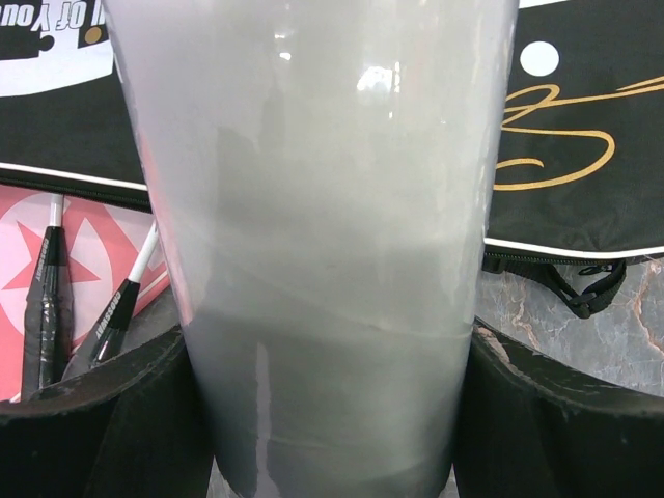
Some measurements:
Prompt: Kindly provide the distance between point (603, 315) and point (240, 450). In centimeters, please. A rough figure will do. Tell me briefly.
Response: The distance separating point (603, 315) and point (240, 450) is roughly 24 cm.

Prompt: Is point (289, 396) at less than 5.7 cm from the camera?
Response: No.

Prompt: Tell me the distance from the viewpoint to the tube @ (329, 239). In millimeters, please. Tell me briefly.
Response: The distance from the camera to the tube @ (329, 239) is 63 mm.

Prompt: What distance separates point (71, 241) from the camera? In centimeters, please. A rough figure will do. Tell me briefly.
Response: In this image, the depth of point (71, 241) is roughly 30 cm.

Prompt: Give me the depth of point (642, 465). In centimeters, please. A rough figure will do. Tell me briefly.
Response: The camera is separated from point (642, 465) by 5 cm.

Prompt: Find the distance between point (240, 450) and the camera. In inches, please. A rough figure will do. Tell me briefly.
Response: Looking through the camera, point (240, 450) is about 4 in away.

